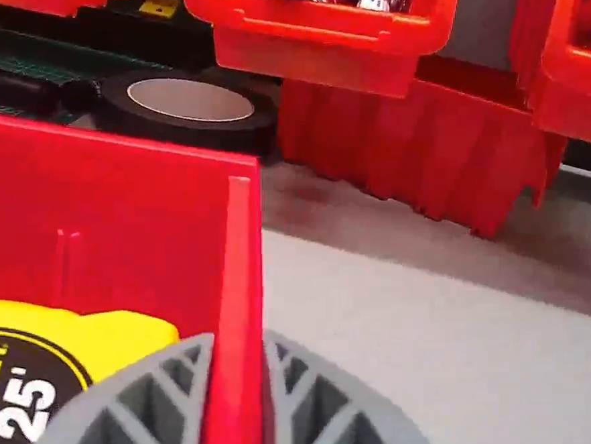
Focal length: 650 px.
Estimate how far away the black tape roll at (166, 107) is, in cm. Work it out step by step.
Actual size ≈ 10.6 cm
Opposite edges: (98, 93), (275, 127)
Apparent size = √((275 − 98)² + (127 − 93)²) = 180 px
Depth = focal length × actual size / apparent size = 650 × 10.6 / 180 = 38.3 cm
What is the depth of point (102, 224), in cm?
18.7
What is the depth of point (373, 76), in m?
0.260
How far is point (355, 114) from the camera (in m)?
0.358
